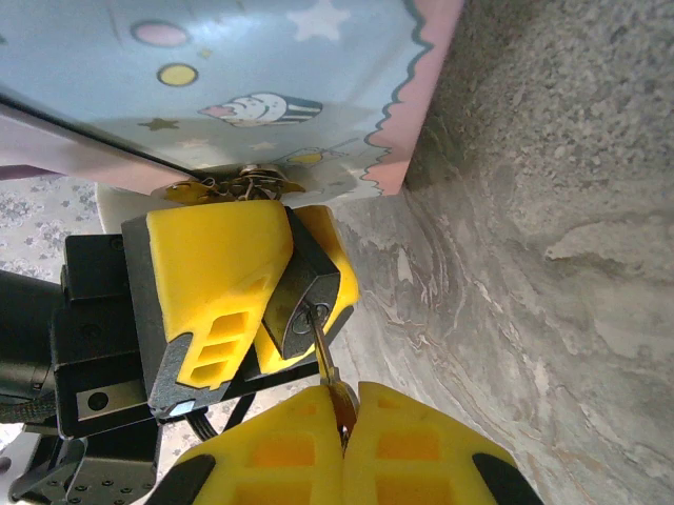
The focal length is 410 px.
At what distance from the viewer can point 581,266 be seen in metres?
0.087

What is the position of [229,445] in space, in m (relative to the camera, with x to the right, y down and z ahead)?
(-0.018, 0.031, 0.067)

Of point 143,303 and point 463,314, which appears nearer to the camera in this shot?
point 143,303

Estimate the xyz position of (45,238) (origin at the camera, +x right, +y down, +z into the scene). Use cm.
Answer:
(-50.4, -2.5, 70.1)

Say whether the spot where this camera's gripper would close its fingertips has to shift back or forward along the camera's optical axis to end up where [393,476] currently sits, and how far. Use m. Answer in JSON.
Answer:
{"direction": "back", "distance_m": 0.035}

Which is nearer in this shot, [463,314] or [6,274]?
[463,314]

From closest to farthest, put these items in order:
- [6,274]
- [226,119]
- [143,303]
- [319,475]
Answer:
[319,475]
[226,119]
[143,303]
[6,274]

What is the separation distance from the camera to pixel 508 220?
113 millimetres

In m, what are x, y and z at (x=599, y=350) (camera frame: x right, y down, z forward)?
(0.055, 0.021, 0.085)

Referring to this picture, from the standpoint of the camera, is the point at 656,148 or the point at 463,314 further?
the point at 463,314

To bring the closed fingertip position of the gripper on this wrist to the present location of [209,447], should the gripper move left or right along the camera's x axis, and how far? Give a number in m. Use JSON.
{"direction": "left", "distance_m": 0.022}

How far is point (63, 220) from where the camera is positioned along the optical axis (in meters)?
0.706

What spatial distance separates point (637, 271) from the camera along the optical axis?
0.074 metres

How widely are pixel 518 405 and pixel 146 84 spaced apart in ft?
0.399

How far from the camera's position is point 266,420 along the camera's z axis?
7.5 cm

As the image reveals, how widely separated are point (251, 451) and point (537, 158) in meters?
0.088

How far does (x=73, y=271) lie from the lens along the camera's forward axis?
0.450 feet

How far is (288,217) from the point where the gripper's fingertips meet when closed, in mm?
47

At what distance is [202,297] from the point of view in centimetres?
9.5

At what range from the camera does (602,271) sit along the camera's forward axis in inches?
3.23

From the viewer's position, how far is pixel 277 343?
111 millimetres

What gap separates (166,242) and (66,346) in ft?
0.214

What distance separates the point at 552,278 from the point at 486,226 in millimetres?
31

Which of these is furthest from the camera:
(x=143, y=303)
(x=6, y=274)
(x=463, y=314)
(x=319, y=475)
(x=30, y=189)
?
(x=30, y=189)

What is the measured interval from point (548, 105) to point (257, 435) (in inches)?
3.59

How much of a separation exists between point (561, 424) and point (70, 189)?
32.07 inches

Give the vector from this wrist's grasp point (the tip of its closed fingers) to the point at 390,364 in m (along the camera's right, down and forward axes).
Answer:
(0.031, 0.034, 0.162)
